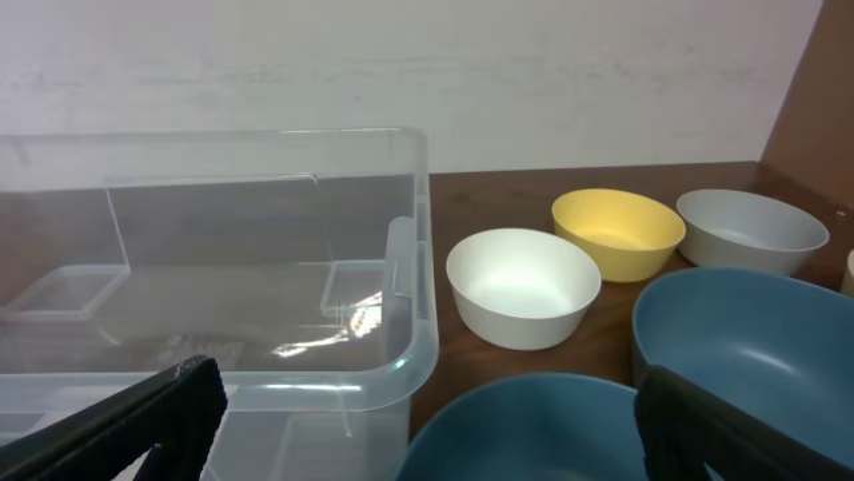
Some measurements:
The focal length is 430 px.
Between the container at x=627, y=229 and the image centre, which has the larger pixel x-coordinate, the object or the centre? The object
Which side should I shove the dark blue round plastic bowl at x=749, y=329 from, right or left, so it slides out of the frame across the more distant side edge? Right
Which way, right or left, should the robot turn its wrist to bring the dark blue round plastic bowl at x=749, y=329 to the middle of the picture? Right
